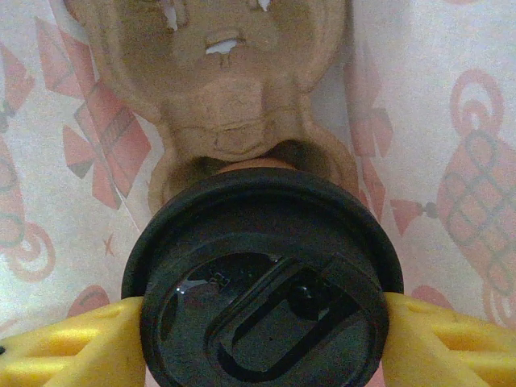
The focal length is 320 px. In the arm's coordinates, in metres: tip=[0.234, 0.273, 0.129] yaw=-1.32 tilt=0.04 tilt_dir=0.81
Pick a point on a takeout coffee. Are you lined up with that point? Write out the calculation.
Takeout coffee: pixel (262, 282)
Going straight down, the gripper lands at: (262, 313)
Gap right in the picture ≈ 0.000 m
Gap up in the picture ≈ 0.020 m
Picture right, in the arm's axes = (cos(yaw), sin(yaw)) = (cos(-1.32), sin(-1.32)) = (0.248, -0.969)
Picture up, in the arm's axes = (-sin(yaw), cos(yaw)) = (0.969, 0.248)
Move = gap right · picture right + gap up · picture up = 0.000 · (0.248, -0.969) + 0.020 · (0.969, 0.248) = (0.019, 0.005) m
Target = tip + move = (0.234, 0.273) + (0.019, 0.005) = (0.253, 0.278) m
Length of the move = √(0.019² + 0.005²) = 0.01965 m
Lined up (within 0.02 m)? 0.01965 < 0.02, so yes
